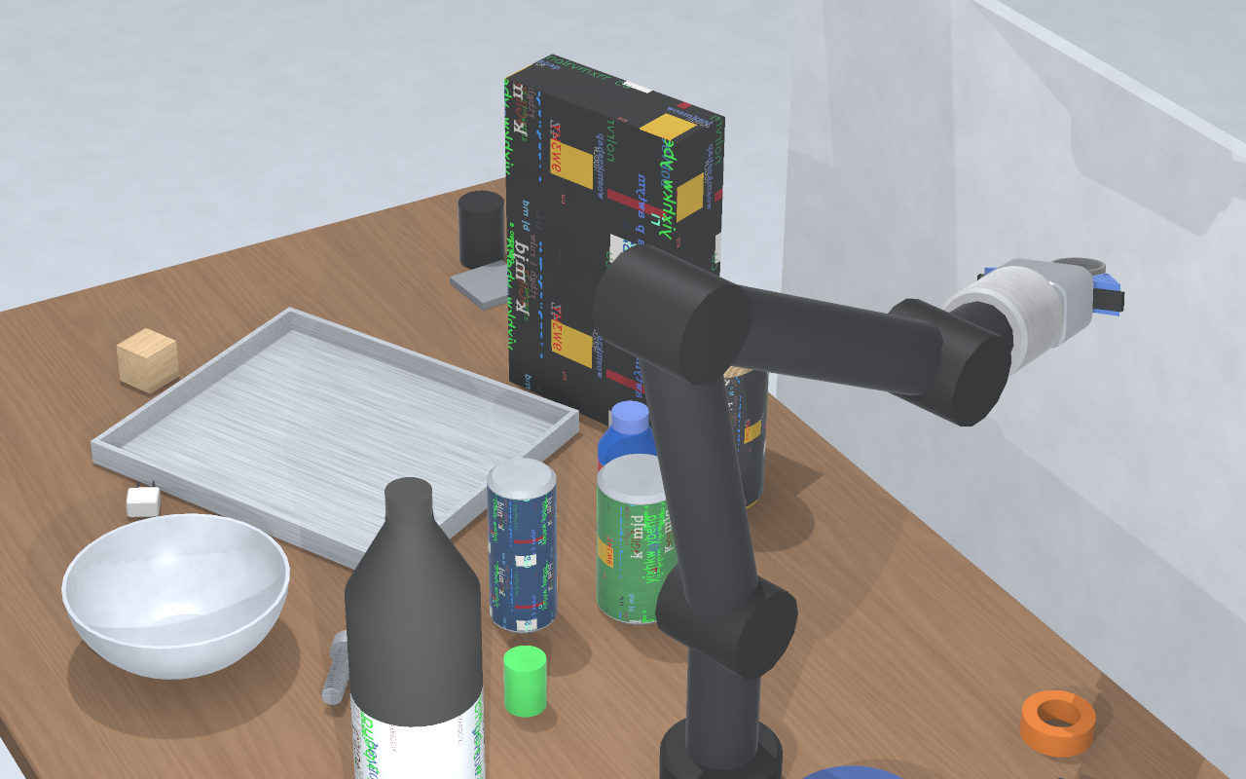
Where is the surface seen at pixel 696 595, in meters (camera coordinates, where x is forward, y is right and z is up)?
(1.759, 0.050, -0.139)

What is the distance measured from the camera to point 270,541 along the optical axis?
2022mm

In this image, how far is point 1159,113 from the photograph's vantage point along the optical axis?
230.8 cm

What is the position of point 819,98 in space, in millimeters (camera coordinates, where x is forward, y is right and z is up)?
(2786, 209, 310)

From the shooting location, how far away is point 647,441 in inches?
82.64

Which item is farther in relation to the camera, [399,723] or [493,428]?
[493,428]

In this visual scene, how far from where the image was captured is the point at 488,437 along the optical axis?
2255 mm

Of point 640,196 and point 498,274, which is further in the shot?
point 498,274

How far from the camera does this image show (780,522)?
215.8 centimetres

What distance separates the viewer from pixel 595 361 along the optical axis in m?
2.252

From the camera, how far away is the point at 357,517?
7.063ft

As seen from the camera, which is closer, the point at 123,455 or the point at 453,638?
the point at 453,638

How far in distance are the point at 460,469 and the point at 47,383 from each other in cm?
40.0

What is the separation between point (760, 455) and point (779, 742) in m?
0.342

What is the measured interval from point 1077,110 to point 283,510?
32.45 inches

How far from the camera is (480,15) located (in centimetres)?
468.0

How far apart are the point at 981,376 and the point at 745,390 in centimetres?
36.6
